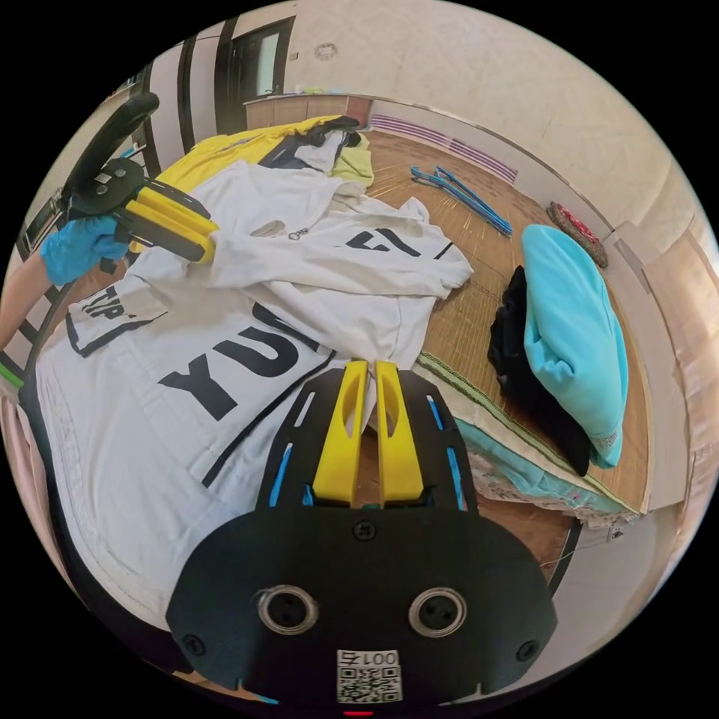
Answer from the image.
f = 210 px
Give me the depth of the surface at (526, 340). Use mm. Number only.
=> 171
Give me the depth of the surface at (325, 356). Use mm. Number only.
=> 184
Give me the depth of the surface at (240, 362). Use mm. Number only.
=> 154
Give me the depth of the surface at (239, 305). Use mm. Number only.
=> 196
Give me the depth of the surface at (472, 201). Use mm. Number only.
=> 425
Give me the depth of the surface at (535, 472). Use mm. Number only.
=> 201
